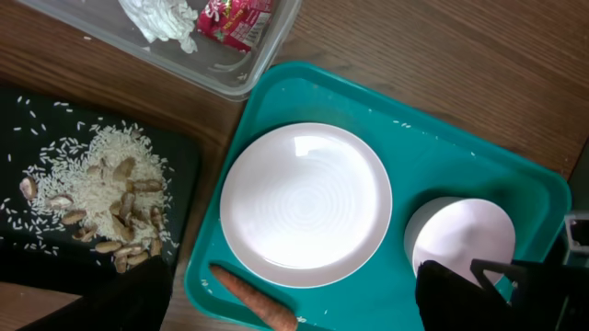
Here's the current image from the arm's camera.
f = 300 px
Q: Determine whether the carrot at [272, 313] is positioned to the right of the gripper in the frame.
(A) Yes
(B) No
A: (B) No
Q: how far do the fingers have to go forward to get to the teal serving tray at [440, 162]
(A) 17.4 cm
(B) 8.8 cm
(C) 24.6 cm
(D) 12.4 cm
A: (C) 24.6 cm
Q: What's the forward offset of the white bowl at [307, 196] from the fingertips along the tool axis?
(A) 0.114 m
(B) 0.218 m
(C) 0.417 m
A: (B) 0.218 m
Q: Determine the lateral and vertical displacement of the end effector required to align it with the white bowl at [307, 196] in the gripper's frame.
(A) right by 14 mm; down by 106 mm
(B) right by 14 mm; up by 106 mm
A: (A) right by 14 mm; down by 106 mm
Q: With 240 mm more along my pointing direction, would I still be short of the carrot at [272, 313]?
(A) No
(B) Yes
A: (A) No
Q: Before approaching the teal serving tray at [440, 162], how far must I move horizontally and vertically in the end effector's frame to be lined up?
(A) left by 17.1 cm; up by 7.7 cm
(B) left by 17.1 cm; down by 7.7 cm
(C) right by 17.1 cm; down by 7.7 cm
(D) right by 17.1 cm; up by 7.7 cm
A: (C) right by 17.1 cm; down by 7.7 cm
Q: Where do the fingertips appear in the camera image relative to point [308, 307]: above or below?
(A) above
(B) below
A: (A) above
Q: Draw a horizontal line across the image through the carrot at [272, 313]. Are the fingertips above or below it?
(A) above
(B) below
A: (A) above
